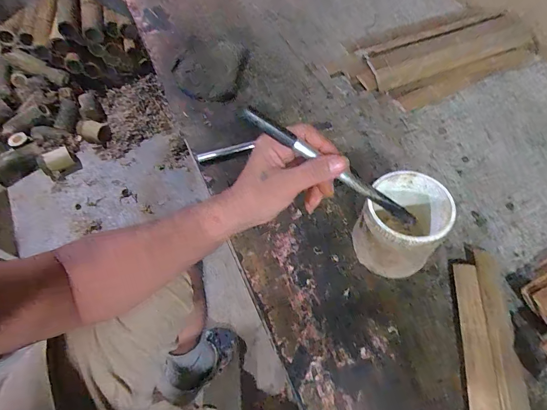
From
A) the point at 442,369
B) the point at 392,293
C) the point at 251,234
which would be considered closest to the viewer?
the point at 442,369

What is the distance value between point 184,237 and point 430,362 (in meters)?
0.324

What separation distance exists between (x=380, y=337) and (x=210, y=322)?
0.617 m

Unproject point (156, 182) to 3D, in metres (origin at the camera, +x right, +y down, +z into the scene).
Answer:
(-0.410, -0.080, 1.173)

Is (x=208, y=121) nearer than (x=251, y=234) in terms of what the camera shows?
No

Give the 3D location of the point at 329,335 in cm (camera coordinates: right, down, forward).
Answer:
(7.1, 16.5, 42.0)

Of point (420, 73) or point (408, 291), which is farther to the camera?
point (420, 73)

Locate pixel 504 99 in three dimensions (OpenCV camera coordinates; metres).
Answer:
(0.441, -0.201, 0.636)

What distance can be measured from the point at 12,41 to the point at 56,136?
0.405 m

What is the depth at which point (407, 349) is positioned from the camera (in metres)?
0.410

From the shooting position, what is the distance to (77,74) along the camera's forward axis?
1.258m

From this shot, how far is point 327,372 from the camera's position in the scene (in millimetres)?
399

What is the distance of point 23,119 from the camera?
121.3 centimetres

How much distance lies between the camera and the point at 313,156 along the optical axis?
319 mm

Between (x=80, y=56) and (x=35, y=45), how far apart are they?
0.193 metres

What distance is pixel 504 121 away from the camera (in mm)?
607

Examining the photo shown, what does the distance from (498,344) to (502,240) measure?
0.160m

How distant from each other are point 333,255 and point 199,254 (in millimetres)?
197

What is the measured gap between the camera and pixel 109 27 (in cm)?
117.2

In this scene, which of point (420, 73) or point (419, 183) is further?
point (420, 73)

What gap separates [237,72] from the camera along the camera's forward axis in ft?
2.397

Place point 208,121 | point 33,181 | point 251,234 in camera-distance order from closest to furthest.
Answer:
point 251,234 < point 208,121 < point 33,181

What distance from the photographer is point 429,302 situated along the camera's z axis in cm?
43.8
